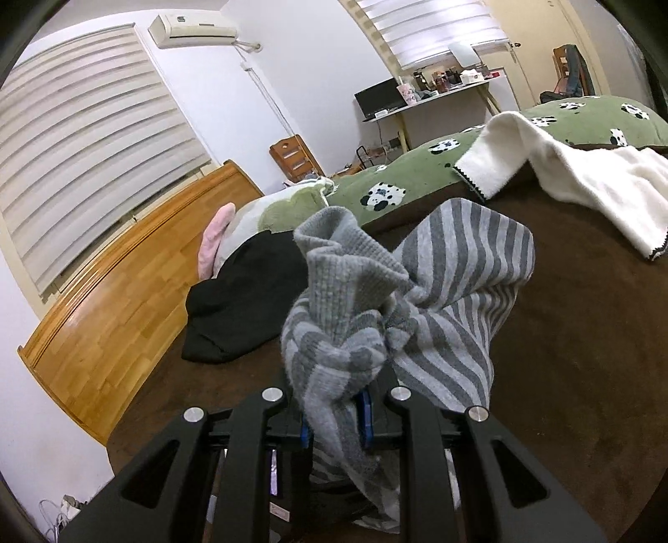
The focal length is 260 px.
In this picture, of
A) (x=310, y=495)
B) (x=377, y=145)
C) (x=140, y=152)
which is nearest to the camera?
(x=310, y=495)

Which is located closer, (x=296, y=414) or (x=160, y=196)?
(x=296, y=414)

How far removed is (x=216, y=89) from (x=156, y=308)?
5.185 ft

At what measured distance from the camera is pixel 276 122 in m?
1.859

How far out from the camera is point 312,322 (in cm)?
9.0

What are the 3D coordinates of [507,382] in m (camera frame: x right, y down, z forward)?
(0.208, 0.123, 0.239)

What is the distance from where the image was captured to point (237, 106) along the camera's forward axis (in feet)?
4.961

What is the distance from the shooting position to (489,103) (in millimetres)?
1282

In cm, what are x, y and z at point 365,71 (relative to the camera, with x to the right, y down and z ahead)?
(25.8, -167.0, 155.9)

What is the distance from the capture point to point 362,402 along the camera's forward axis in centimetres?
7.5

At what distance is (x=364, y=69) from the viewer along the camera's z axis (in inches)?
60.94

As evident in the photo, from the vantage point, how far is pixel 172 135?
42.03 inches

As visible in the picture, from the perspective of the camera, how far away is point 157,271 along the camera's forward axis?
0.894 meters

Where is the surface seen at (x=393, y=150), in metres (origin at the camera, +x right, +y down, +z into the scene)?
(0.441, -0.933, 1.669)

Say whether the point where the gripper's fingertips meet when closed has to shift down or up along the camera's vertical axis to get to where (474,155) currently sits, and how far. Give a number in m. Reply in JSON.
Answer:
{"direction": "up", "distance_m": 0.348}

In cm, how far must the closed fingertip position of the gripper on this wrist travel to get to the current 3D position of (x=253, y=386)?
41.8

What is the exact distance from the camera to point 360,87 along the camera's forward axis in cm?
166.3

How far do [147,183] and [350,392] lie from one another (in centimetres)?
136.2

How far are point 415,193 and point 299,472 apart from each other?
0.644m

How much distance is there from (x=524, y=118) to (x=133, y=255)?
1.358 metres

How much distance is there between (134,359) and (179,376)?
11.38 inches

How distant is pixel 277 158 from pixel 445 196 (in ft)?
5.113

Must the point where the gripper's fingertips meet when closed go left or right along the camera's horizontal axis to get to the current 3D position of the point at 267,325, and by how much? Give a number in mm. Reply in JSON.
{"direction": "left", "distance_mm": 157}

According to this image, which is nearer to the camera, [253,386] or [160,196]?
[253,386]

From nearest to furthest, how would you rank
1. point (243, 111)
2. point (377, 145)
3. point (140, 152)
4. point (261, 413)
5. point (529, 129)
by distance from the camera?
point (261, 413) → point (529, 129) → point (140, 152) → point (243, 111) → point (377, 145)

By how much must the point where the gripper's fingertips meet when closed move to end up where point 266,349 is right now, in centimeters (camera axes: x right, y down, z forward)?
(-14.9, 12.0, 42.4)

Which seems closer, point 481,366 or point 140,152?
point 481,366
